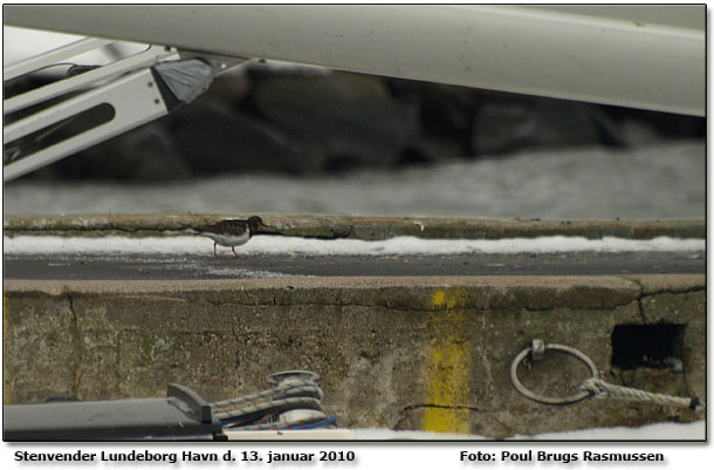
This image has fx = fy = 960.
length the dark rectangular hole in concrete please
=> 0.23 m
Guess the length of the turnstone bird.
=> 0.20 m
How long is it, the metal mooring ring?
=> 0.27 m
Find the depth of the dark rectangular hole in concrete.
=> 3.16 m
